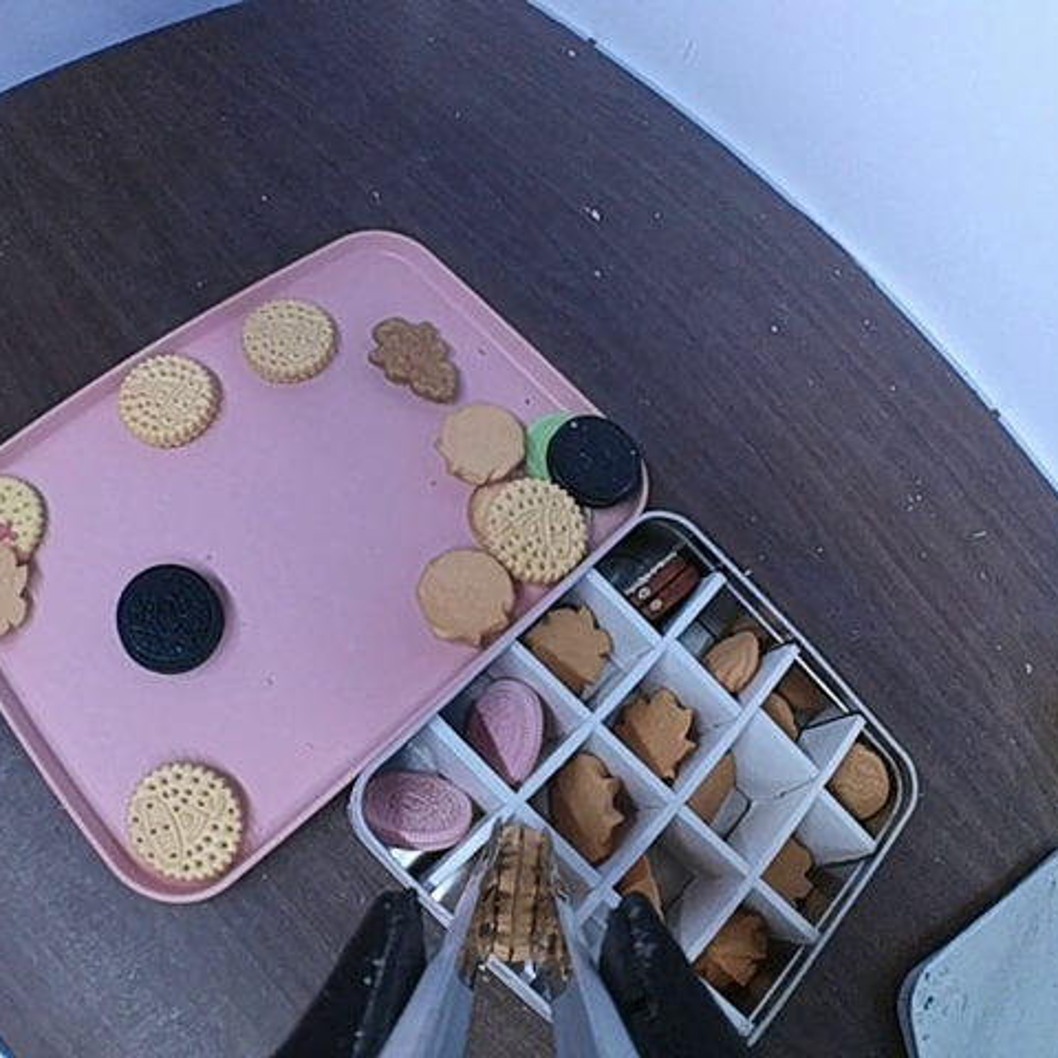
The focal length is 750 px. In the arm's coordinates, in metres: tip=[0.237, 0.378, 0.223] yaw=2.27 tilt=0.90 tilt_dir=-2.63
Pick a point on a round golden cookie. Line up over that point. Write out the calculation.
Round golden cookie: pixel (184, 810)
Going straight down, the gripper lands at: (398, 887)
Error right in the image ≈ -0.086 m
Error up in the image ≈ 0.025 m
Image right, in the arm's axes = (cos(yaw), sin(yaw)) = (cos(2.27), sin(2.27)) = (-0.644, 0.765)
Image up, in the arm's axes = (-sin(yaw), cos(yaw)) = (-0.765, -0.644)
Move = error right * image right + error up * image up = -0.086 * (-0.644, 0.765) + 0.025 * (-0.765, -0.644) = (0.036, -0.082) m
Goal = tip + move = (0.237, 0.378) + (0.036, -0.082) = (0.273, 0.296) m
Distance to move = sqrt(0.036^2 + (-0.082)^2) = 0.090 m
Lined up already (within 0.02 m)? 0.090 >= 0.02, so no
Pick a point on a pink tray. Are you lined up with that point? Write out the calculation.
Pink tray: pixel (316, 501)
Going straight down, the gripper lands at: (398, 887)
Error right in the image ≈ -0.043 m
Error up in the image ≈ 0.166 m
Image right, in the arm's axes = (cos(yaw), sin(yaw)) = (cos(2.27), sin(2.27)) = (-0.644, 0.765)
Image up, in the arm's axes = (-sin(yaw), cos(yaw)) = (-0.765, -0.644)
Move = error right * image right + error up * image up = -0.043 * (-0.644, 0.765) + 0.166 * (-0.765, -0.644) = (-0.099, -0.140) m
Goal = tip + move = (0.237, 0.378) + (-0.099, -0.140) = (0.138, 0.238) m
Distance to move = sqrt((-0.099)^2 + (-0.140)^2) = 0.171 m
Lined up (within 0.02 m)? 0.171 >= 0.02, so no
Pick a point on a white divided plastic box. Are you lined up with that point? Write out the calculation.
White divided plastic box: pixel (713, 860)
Going straight down, the gripper lands at: (398, 887)
Error right in the image ≈ 0.119 m
Error up in the image ≈ 0.007 m
Image right, in the arm's axes = (cos(yaw), sin(yaw)) = (cos(2.27), sin(2.27)) = (-0.644, 0.765)
Image up, in the arm's axes = (-sin(yaw), cos(yaw)) = (-0.765, -0.644)
Move = error right * image right + error up * image up = 0.119 * (-0.644, 0.765) + 0.007 * (-0.765, -0.644) = (-0.082, 0.087) m
Goal = tip + move = (0.237, 0.378) + (-0.082, 0.087) = (0.155, 0.465) m
Distance to move = sqrt((-0.082)^2 + 0.087^2) = 0.120 m
Lined up (within 0.02 m)? 0.120 >= 0.02, so no
